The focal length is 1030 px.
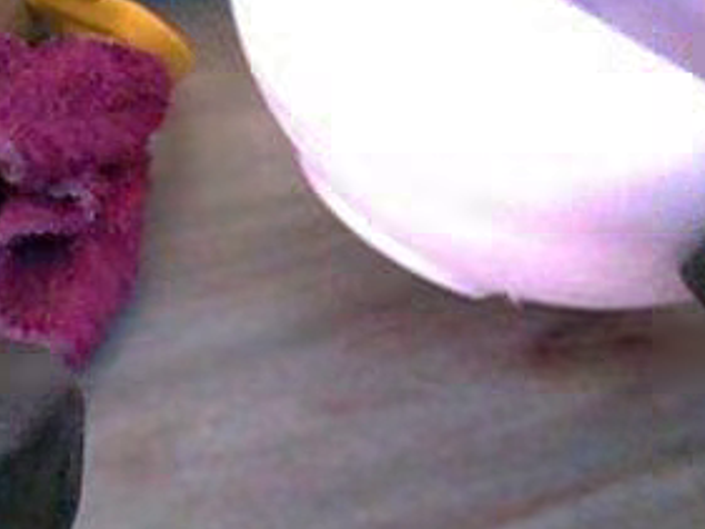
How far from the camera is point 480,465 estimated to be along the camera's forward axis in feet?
0.59

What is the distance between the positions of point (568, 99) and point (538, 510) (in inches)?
2.77

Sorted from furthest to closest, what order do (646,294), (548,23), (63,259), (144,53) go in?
(144,53)
(63,259)
(646,294)
(548,23)

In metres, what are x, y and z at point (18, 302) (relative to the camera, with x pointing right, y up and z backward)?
(-0.063, -0.007, -0.192)

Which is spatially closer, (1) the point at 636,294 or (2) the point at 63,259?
(1) the point at 636,294

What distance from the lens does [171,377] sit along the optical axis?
7.60 inches

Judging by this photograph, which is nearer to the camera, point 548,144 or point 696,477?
point 548,144

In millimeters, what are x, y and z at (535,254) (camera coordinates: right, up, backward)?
(30, 1, -170)

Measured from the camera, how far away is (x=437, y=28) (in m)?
0.15

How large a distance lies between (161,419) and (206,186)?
0.08 meters

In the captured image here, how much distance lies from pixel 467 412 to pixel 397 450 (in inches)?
0.70

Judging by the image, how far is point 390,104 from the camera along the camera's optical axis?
0.16 meters

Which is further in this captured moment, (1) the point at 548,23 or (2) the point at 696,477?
(2) the point at 696,477

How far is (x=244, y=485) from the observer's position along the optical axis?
0.562 ft

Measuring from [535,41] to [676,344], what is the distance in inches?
3.79

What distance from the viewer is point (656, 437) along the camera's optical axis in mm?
189

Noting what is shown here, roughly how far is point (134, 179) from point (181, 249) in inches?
0.73

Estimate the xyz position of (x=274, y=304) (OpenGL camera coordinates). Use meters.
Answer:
(-0.016, -0.009, -0.215)

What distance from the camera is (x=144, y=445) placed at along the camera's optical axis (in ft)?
0.58

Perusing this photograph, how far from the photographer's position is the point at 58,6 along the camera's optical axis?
28.5cm

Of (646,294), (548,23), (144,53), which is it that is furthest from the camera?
(144,53)

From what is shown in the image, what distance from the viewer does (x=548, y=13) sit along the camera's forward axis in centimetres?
13.9

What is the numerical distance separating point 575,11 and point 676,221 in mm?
38
